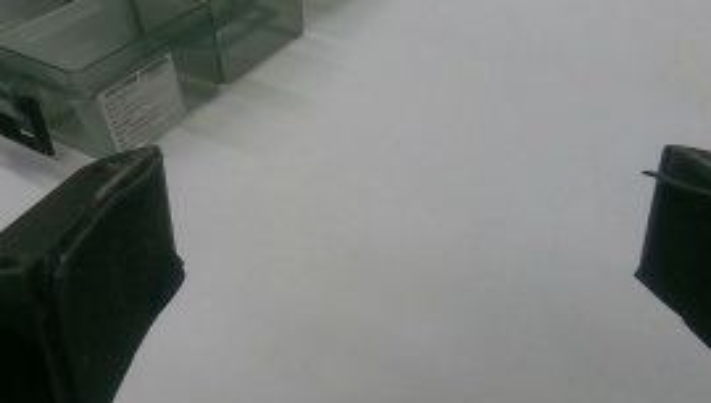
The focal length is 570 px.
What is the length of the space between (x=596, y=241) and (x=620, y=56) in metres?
0.12

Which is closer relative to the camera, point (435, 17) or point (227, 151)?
point (227, 151)

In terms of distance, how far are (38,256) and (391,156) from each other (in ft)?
0.53

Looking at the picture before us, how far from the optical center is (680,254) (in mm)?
91

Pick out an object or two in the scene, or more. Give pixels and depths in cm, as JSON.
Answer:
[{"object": "box", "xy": [75, 3], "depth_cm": 22.7}]

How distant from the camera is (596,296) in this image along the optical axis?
165mm

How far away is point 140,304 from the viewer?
87mm

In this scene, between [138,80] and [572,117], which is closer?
[138,80]

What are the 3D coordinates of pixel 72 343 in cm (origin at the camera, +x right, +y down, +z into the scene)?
(-3.3, 1.7, 6.8)

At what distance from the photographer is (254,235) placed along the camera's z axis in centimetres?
19.0

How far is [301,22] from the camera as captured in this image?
285 millimetres

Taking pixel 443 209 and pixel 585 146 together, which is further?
pixel 585 146

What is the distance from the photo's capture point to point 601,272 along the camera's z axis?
0.17 meters

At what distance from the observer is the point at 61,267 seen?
0.217ft

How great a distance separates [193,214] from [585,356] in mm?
132

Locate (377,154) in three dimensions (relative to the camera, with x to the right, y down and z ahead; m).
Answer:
(0.009, -0.018, 0.218)

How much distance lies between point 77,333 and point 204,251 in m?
0.12

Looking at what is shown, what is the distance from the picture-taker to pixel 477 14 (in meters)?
0.30
